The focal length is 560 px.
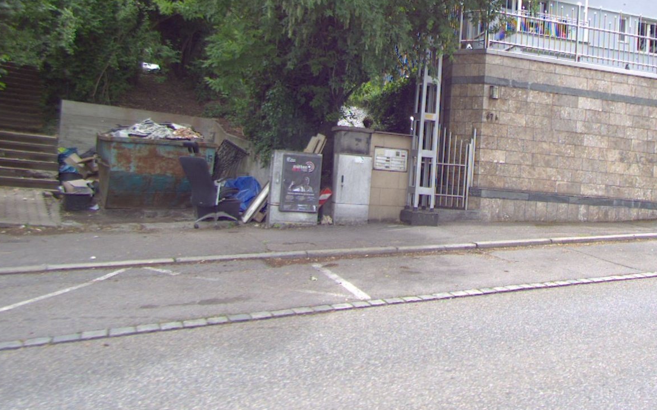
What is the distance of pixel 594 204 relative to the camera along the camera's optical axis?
37.0ft

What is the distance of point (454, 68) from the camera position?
1105 cm

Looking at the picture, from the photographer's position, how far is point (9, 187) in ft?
36.3

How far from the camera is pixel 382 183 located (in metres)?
10.0

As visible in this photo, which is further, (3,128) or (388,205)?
(3,128)

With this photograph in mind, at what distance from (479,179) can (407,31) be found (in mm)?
3439

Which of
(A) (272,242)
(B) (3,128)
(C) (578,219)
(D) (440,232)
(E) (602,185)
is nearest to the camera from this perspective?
(A) (272,242)

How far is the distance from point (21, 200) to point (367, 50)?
20.6 feet

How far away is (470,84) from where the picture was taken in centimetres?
1089

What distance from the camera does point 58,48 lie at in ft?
47.6

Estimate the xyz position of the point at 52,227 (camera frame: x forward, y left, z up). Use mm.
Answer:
(8390, 3799, -273)

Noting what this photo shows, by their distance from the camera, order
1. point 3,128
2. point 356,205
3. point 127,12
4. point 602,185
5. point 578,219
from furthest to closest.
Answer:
1. point 127,12
2. point 3,128
3. point 602,185
4. point 578,219
5. point 356,205

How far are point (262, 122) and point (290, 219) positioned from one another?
3.24 meters

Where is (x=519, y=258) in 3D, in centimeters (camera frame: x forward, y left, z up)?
(746, -264, -72)

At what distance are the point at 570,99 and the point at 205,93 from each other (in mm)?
10511

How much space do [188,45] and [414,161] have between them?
1280cm

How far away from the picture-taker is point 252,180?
424 inches

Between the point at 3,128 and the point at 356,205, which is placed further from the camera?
the point at 3,128

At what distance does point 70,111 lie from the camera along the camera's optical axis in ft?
46.2

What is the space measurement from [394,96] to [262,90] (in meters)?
4.57

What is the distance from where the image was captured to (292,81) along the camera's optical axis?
1048cm

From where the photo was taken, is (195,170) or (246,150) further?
(246,150)

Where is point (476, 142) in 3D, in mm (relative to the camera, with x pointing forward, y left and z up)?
(10887, -2986, 1199)
